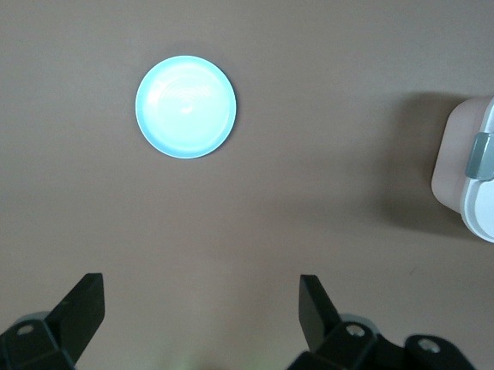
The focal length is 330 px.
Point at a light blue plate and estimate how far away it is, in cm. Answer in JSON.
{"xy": [186, 104], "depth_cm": 61.3}
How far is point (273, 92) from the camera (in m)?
0.610
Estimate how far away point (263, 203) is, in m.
0.643
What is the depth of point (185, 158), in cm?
62.7
